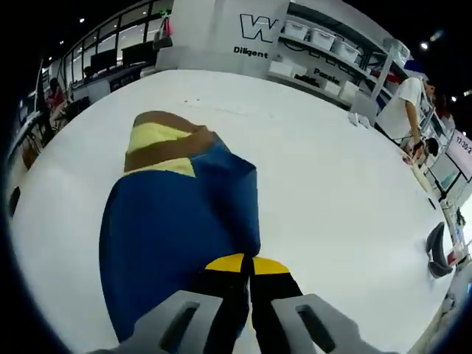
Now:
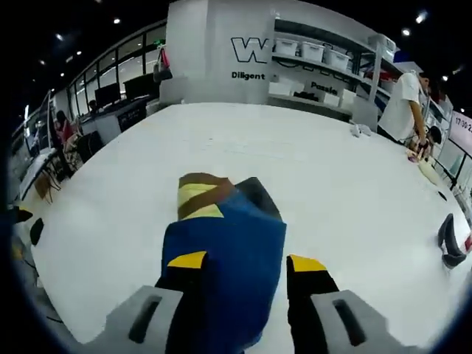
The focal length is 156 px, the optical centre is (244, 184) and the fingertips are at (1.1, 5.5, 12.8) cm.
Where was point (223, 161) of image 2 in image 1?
[207, 121]
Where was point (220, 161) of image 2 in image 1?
[204, 120]
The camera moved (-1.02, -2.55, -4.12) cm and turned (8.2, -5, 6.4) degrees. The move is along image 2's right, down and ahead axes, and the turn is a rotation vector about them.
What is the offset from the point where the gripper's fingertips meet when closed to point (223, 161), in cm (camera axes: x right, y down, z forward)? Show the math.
Same point in image 1: (207, 121)
Lens distortion: too large to triangulate
Depth: about 36.2 cm
Right of the camera = (x - centre x) * depth / focal length = (223 - 244) * 36.2 / 156 = -4.9 cm
Down from the camera = (y - centre y) * depth / focal length = (161 - 184) * 36.2 / 156 = -5.3 cm
From the fingertips = (right, down, depth) - fingertips = (-4.9, -5.3, 36.2) - (1.1, 5.5, 12.8) = (-6.0, -10.8, 23.4) cm
Between the fingers? no
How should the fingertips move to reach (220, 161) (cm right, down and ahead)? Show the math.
Same point in image 1: (204, 120)
Lens distortion: too large to triangulate
Depth: about 36.3 cm
Right of the camera = (x - centre x) * depth / focal length = (220 - 244) * 36.3 / 156 = -5.6 cm
Down from the camera = (y - centre y) * depth / focal length = (161 - 184) * 36.3 / 156 = -5.4 cm
From the fingertips = (right, down, depth) - fingertips = (-5.6, -5.4, 36.3) - (1.1, 5.5, 12.8) = (-6.7, -10.9, 23.5) cm
Between the fingers? no
